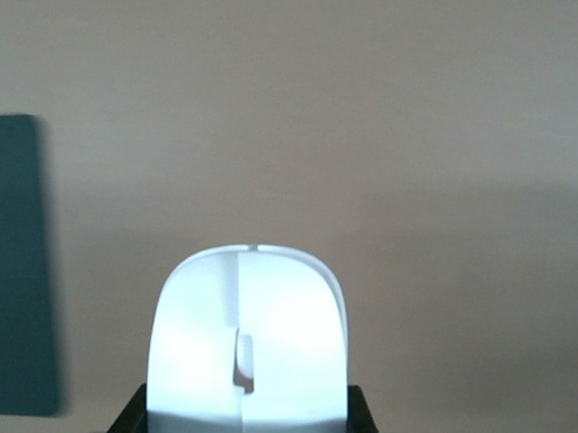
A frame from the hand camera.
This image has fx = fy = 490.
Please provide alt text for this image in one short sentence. A white computer mouse seen from above against a plain beige-grey surface.
Of the surface at (266,278) and the surface at (23,300), which lies nearer to the camera? the surface at (266,278)
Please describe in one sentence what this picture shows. The picture shows a white computer mouse with a scroll wheel at the bottom centre, with dark gripper parts visible on either side of it, above a plain beige-grey surface with a dark, rounded-cornered object at the left edge.
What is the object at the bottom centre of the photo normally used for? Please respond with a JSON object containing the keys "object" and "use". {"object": "computer mouse", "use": "moving the pointer, clicking and scrolling on a computer"}
Would you say the white mouse at (249,350) lies more than 5 cm from where the camera is? yes
What is the true 3D distance from the white mouse at (249,350) to the surface at (23,300)? ~25.3 cm
